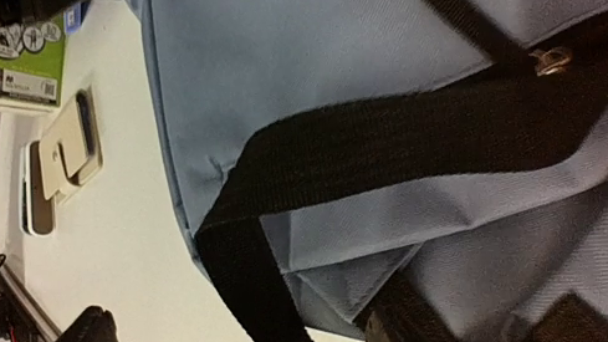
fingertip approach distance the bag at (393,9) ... 9.2 centimeters
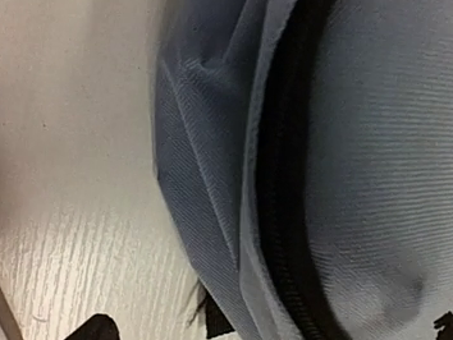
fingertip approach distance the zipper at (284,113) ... 3.8 centimeters
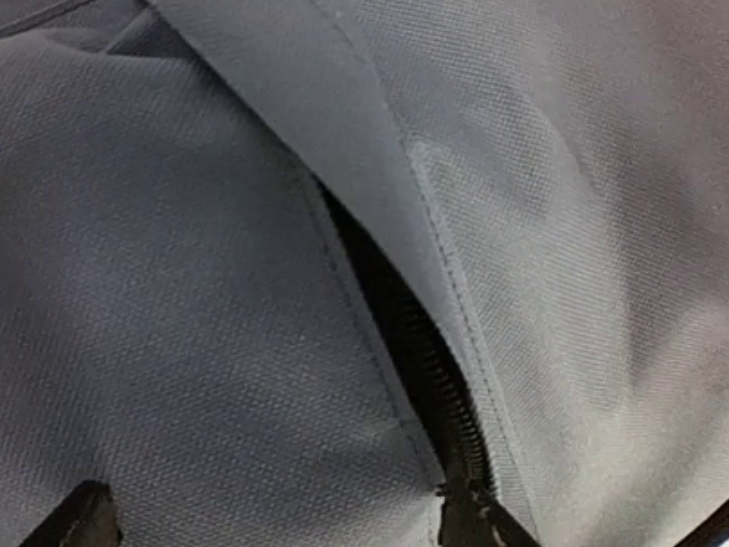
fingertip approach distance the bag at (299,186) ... 4.7 centimeters
